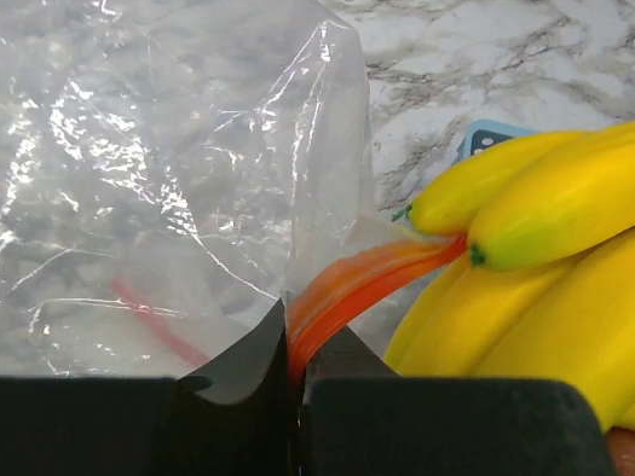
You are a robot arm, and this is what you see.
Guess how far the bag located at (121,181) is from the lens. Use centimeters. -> around 40 centimeters
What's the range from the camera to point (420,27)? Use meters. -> around 0.51 meters
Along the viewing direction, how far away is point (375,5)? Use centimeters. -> around 51 centimeters
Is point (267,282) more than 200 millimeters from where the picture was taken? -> yes
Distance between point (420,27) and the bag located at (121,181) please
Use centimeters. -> around 35 centimeters
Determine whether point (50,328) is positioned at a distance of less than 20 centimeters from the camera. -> no
